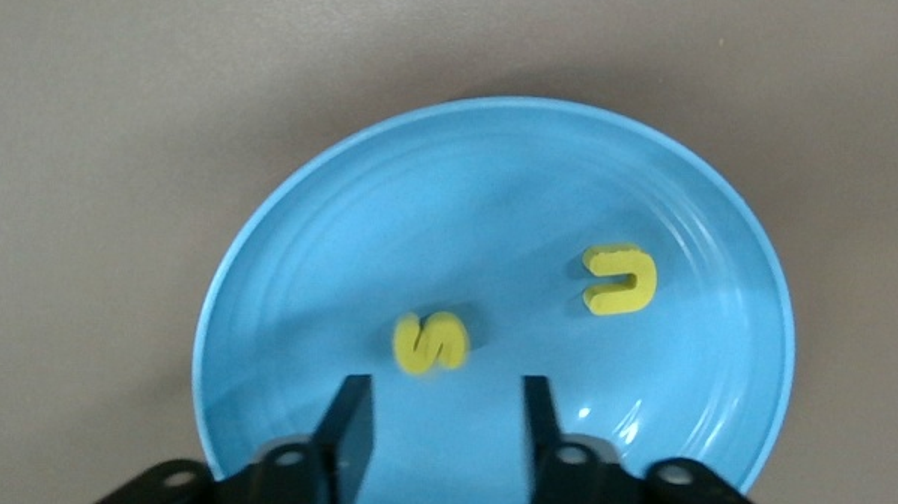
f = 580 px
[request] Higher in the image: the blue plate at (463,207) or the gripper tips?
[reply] The blue plate at (463,207).
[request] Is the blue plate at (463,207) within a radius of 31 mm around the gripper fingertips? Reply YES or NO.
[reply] NO.
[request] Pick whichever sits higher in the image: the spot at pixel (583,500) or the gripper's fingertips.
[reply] The gripper's fingertips.
